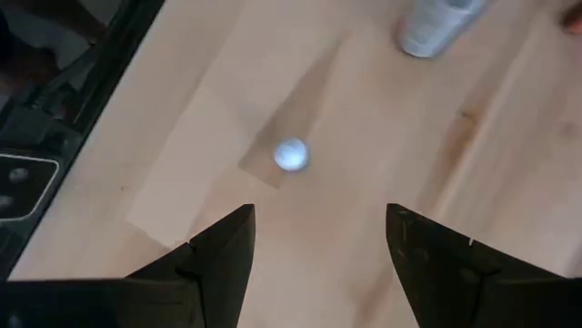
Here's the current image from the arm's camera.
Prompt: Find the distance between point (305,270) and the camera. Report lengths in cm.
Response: 19.2cm

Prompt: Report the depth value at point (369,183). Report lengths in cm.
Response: 19.2cm

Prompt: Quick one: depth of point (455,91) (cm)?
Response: 19.3cm

